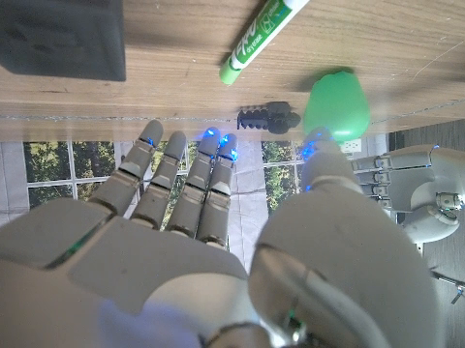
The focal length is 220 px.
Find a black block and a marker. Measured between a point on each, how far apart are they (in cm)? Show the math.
Black block: at (41, 39), depth ≈ 8.0 cm
Marker: at (262, 36), depth ≈ 14.5 cm
Difference across the image ≈ 10.6 cm
Depth difference = 14.5 − 8.0 = 6.5 cm
Total distance = √(difference across the image² + depth difference²) = √(10.6² + 6.5²) = 12.4 cm
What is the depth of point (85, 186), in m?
0.61
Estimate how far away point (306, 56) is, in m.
0.21
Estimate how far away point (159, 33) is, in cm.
16.3
